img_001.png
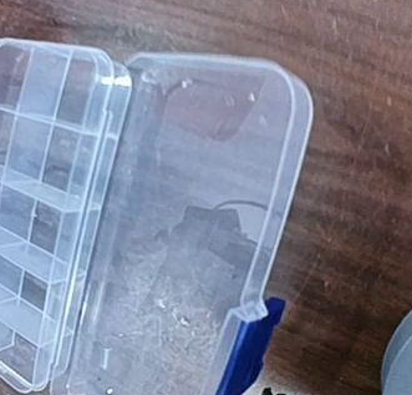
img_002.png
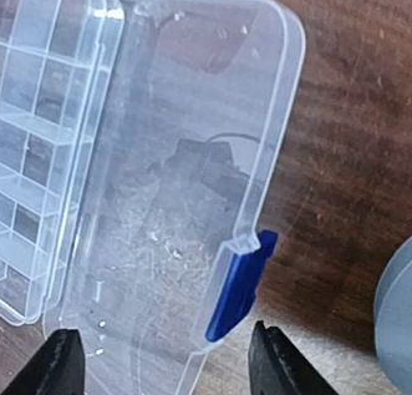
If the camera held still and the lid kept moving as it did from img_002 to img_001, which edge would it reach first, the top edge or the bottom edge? The bottom edge
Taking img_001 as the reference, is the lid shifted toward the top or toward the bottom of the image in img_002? Toward the top
